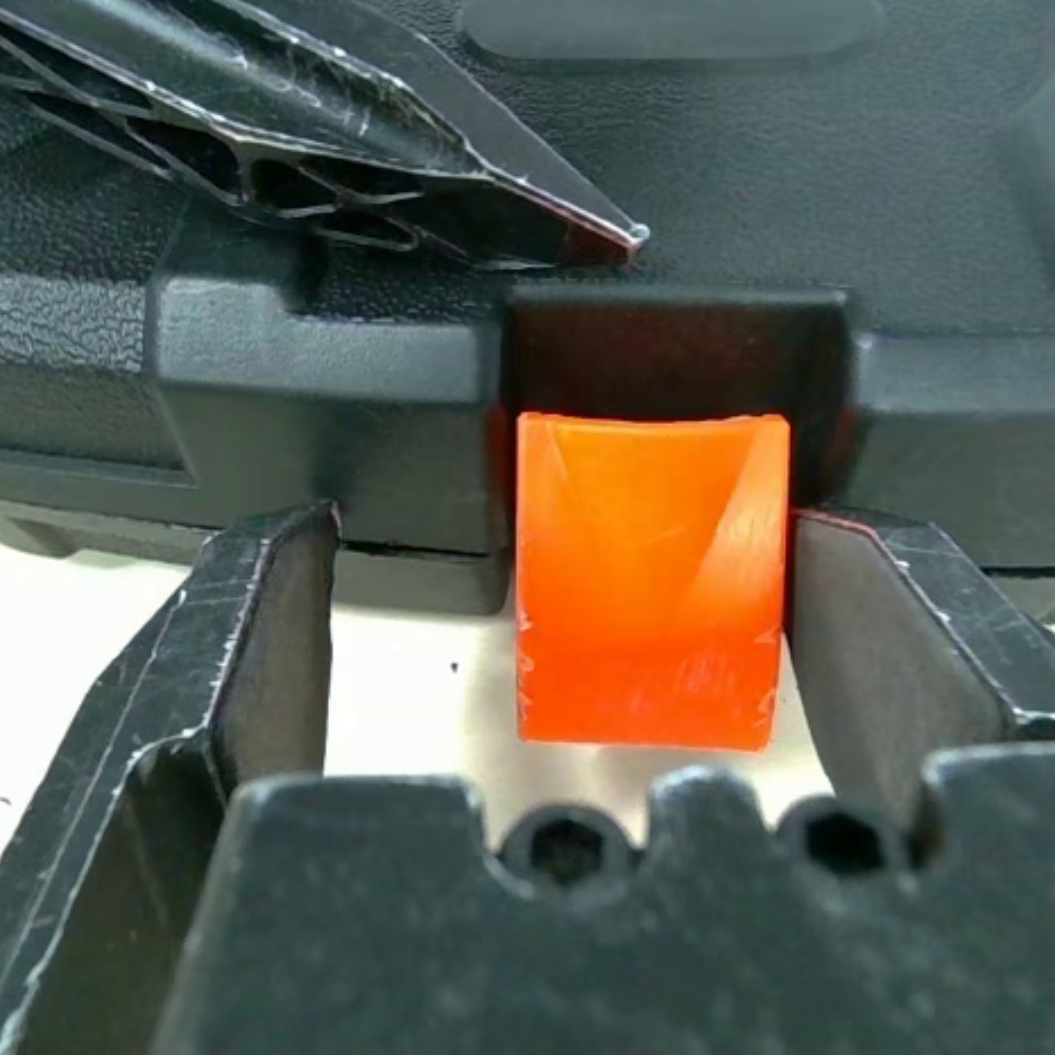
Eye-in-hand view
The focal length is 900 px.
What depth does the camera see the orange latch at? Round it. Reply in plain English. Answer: About 4 inches from the camera.
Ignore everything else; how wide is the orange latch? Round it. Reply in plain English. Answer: Roughly 1 inch.
